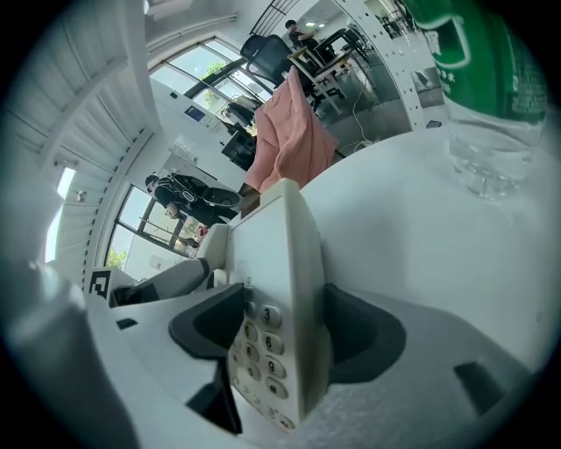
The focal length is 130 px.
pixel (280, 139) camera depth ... 1029 millimetres.
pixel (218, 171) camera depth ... 2502 millimetres.
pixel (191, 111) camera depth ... 2279 millimetres.
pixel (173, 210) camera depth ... 1310 millimetres.
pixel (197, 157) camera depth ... 2269 millimetres.
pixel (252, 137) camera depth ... 3033 millimetres.
